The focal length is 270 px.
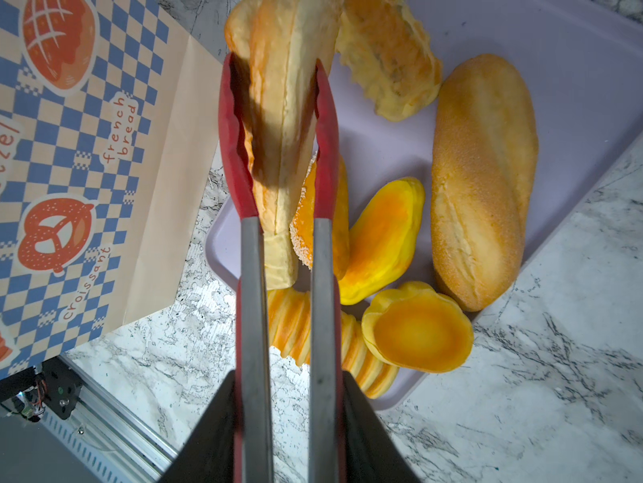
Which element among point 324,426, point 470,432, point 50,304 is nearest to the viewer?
point 324,426

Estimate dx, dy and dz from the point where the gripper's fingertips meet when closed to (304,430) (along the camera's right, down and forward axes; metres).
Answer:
(-0.010, 0.159, 0.227)

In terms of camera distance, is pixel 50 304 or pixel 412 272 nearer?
pixel 50 304

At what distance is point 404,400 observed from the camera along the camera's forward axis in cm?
30.0

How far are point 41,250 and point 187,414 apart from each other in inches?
11.16

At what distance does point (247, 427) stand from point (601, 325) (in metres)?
0.32

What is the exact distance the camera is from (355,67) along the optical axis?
23.6 cm

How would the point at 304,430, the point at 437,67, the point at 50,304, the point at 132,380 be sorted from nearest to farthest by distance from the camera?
the point at 50,304 → the point at 437,67 → the point at 304,430 → the point at 132,380

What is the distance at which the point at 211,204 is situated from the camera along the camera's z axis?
31.7 centimetres

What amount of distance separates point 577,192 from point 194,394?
0.46 metres

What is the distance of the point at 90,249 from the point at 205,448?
0.692 ft

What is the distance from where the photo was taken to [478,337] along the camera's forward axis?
283 millimetres

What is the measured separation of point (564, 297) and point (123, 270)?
0.40m

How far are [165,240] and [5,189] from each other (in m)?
0.15

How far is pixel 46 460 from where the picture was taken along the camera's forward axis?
1.323 ft

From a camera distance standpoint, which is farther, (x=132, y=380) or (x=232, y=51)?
(x=132, y=380)

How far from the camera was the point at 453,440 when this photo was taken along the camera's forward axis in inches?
11.63

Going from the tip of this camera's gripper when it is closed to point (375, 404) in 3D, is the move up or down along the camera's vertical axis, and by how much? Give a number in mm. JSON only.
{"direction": "down", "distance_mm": 113}

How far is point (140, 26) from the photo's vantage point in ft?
0.58

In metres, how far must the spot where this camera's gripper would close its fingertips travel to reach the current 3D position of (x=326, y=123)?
0.09

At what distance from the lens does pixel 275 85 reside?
10.6cm

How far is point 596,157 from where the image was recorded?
25.2cm

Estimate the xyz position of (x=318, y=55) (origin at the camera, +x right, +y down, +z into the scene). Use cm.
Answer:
(-0.2, -7.1, 10.8)

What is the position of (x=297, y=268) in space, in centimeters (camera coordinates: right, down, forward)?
(-2.7, 2.6, 27.8)

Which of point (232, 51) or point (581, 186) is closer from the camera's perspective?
point (232, 51)

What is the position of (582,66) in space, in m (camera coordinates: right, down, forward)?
(0.214, -0.137, 0.248)

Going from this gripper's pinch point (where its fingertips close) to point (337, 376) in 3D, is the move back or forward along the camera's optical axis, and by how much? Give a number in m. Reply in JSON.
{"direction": "back", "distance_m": 0.018}
